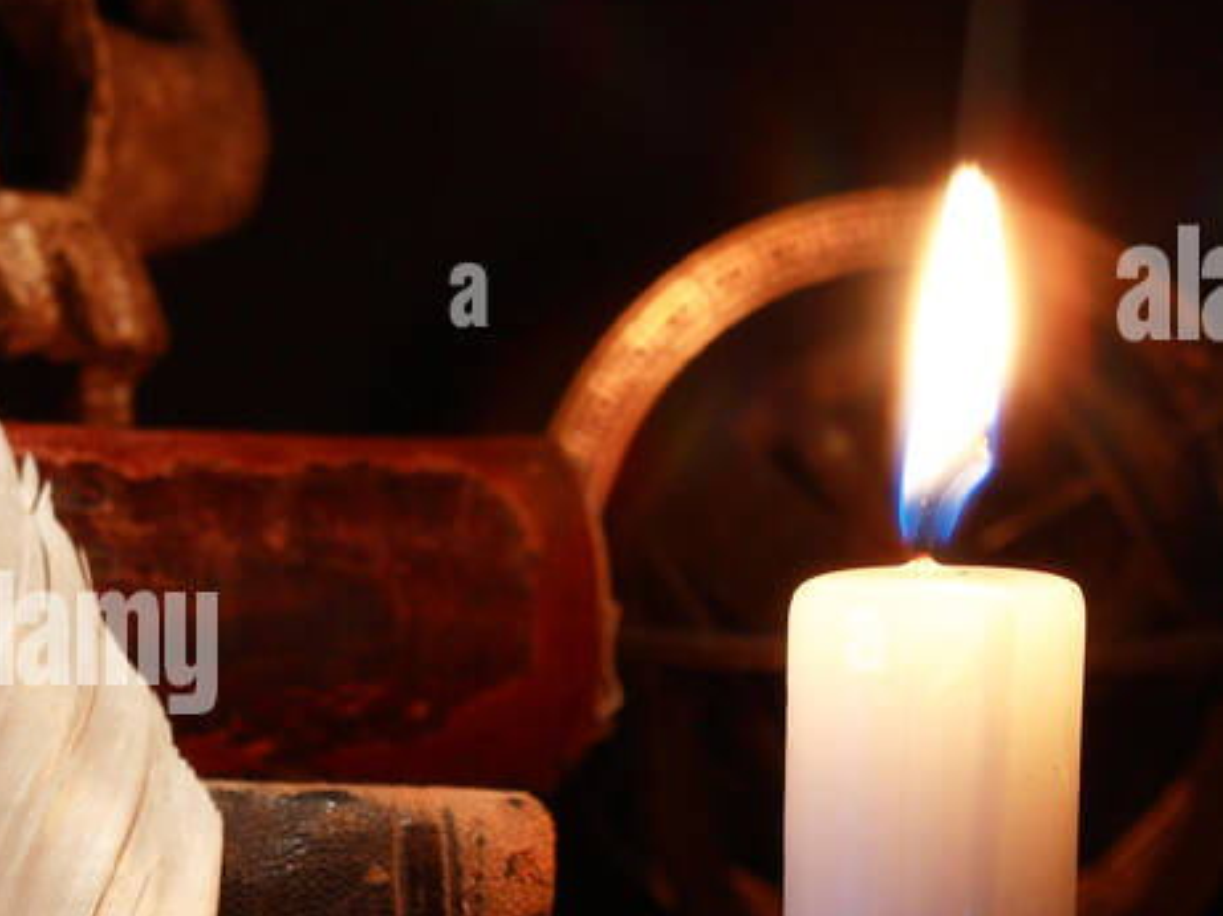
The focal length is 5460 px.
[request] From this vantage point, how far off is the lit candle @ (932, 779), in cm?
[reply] 40.7cm
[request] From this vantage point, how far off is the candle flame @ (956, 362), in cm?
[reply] 42.8cm
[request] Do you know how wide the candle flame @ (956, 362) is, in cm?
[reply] 0.8cm
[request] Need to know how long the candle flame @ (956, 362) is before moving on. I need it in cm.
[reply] 3.0cm
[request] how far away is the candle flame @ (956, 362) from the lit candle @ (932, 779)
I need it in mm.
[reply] 39mm
